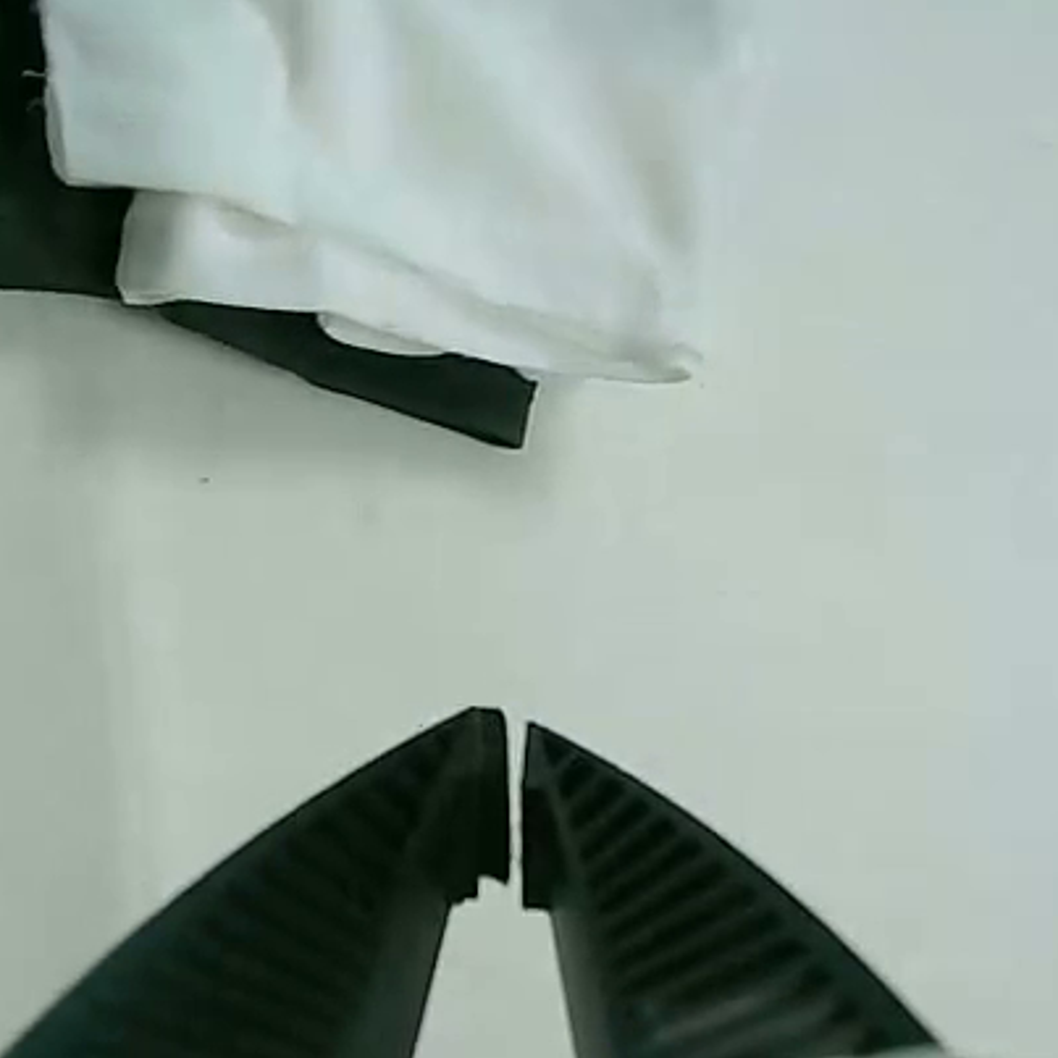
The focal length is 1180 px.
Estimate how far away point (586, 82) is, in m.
0.25
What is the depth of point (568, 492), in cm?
28.7
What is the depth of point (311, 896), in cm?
10.2
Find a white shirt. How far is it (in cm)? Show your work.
Position in the image: (395, 108)
Endpoints: (53, 166), (691, 166)
Apparent size = 691 - 53 = 638 px
Physical size ≈ 12.6 cm
Depth = focal length × physical size / apparent size = 1180 × 12.6 / 638 = 23.3 cm
